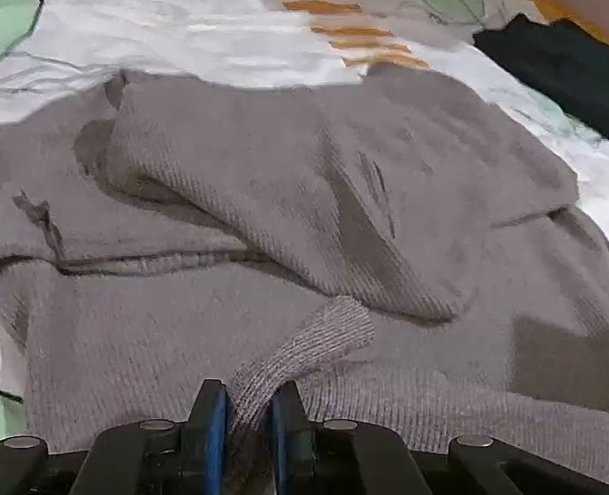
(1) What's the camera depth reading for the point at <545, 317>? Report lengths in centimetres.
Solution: The camera is 34.3 cm from the point at <545, 317>.
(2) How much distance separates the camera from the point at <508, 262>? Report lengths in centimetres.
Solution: About 37.2 cm from the camera.
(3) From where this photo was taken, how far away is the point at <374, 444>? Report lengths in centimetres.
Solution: Maybe 9.4 cm.
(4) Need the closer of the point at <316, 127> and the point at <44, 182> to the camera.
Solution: That's the point at <44, 182>.
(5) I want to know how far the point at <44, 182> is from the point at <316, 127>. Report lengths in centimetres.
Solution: They're about 16.5 cm apart.
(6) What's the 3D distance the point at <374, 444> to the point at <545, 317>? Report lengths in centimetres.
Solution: Somewhere around 28.2 cm.
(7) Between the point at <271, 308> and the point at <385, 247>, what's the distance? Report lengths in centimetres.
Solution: About 6.9 cm, straight-line.
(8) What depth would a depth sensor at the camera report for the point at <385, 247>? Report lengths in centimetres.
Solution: 31.7 cm or so.
